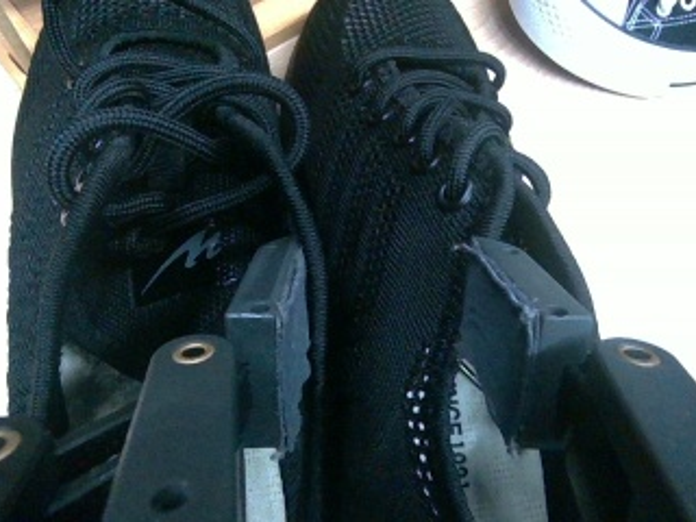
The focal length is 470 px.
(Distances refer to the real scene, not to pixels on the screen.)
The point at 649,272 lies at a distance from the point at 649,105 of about 11 centimeters.
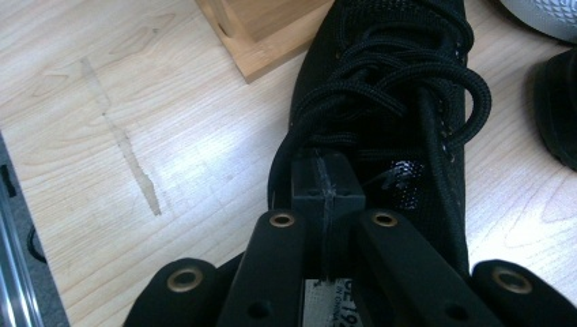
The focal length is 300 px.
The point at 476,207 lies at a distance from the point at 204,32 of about 23 centimeters.
